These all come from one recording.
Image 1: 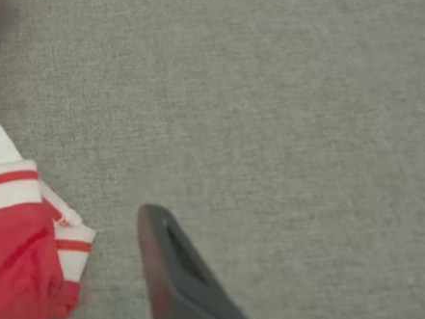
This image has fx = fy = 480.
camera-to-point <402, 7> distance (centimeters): 25.3
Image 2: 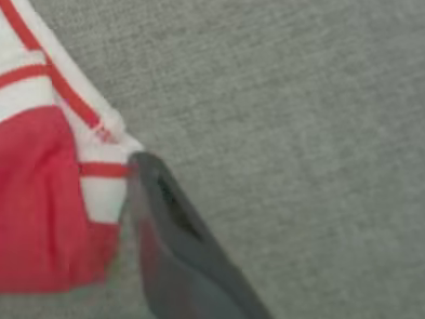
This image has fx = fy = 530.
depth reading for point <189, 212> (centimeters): 9.3
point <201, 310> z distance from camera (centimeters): 7.9
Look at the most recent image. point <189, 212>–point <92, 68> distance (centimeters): 5.6
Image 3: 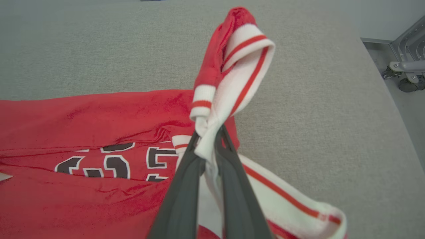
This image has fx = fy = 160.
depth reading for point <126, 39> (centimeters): 24.9
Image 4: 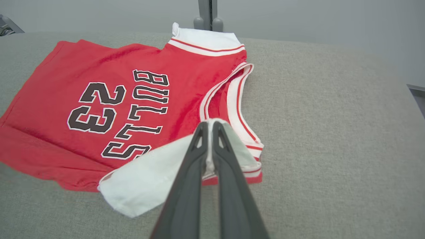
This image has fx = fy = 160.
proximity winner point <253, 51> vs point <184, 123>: point <184, 123>
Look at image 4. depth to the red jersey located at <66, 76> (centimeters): 28.6
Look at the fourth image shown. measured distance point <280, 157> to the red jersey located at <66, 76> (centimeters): 38.2
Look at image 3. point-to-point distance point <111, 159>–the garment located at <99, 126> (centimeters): 4.2
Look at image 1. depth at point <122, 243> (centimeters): 16.1
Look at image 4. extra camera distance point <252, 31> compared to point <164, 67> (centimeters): 30.3
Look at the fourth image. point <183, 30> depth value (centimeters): 31.5
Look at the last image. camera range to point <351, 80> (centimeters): 27.6
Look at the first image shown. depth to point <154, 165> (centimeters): 18.0
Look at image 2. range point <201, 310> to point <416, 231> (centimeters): 6.7
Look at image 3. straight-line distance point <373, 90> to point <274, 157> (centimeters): 18.4
